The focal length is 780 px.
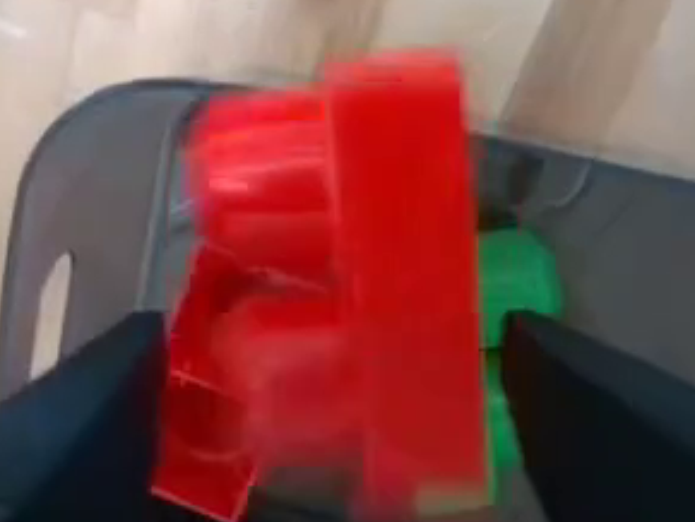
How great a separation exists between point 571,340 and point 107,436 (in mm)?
54

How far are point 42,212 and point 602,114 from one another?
0.146m

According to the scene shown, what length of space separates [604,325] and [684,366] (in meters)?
0.025

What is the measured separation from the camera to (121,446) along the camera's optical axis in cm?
8.3

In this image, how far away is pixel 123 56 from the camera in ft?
0.617

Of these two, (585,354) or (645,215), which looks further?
(645,215)

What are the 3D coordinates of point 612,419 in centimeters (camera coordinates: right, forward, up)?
(2.6, 8.1, -1.6)

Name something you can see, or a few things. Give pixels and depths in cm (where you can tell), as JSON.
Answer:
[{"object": "red studded plastic brick", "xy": [325, 316]}, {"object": "grey plastic tray", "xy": [681, 294], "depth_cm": 21.4}]

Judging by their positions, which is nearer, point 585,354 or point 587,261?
point 585,354

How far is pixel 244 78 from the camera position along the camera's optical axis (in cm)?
19.2

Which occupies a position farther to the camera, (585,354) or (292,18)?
(292,18)

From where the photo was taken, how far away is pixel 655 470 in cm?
7.5

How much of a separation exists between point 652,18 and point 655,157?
0.034 metres

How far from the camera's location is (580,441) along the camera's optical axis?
0.288 feet

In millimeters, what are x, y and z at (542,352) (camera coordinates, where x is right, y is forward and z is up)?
(22, 95, -10)

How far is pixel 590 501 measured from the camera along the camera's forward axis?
87mm

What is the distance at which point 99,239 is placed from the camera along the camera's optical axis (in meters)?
0.205

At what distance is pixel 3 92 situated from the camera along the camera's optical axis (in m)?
0.190
